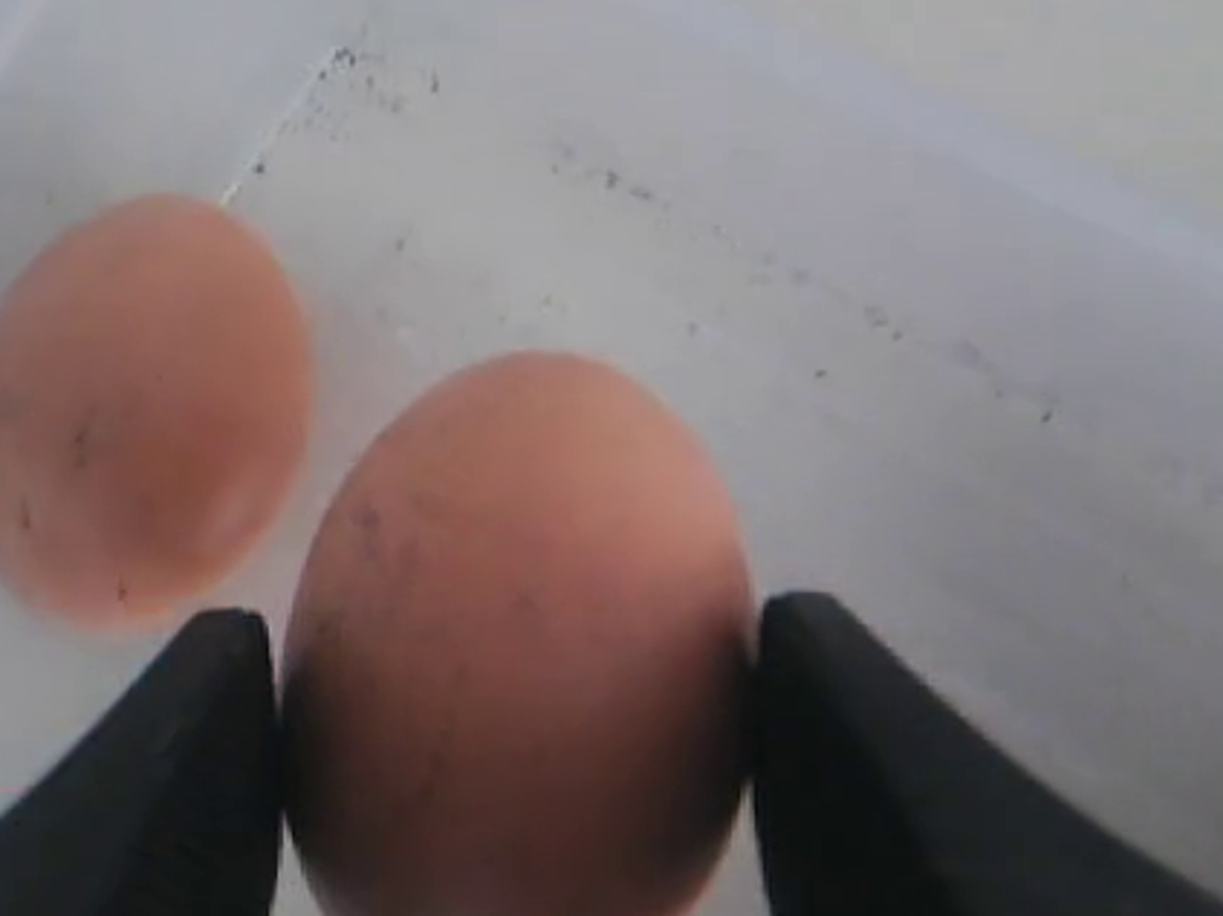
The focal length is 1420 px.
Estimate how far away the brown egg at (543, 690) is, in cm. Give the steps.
Actual size: about 3.6 cm
Endpoints: (288, 676), (741, 702)
Apparent size = sqrt((741 - 288)^2 + (702 - 676)^2) = 454 px
Distance = focal length * actual size / apparent size = 1420 * 3.6 / 454 = 11.3 cm
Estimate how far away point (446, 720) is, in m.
0.095
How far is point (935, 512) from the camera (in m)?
0.193
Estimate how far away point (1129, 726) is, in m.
0.181
